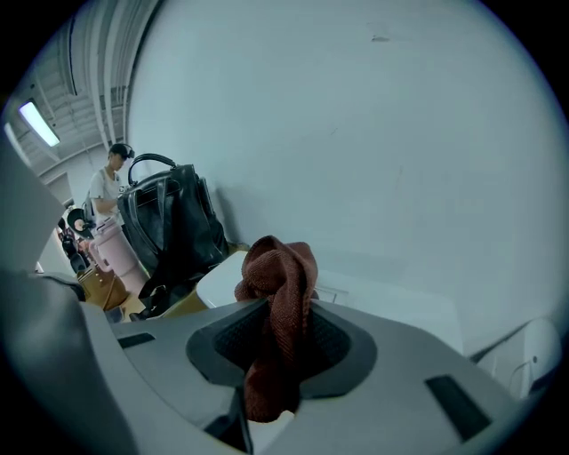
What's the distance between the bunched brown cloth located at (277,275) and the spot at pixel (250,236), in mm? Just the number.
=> 323
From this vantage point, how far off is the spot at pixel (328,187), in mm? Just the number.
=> 221
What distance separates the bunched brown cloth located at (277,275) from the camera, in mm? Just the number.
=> 106
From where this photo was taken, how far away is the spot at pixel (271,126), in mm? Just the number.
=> 222
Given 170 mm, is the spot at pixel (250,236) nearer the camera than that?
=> No
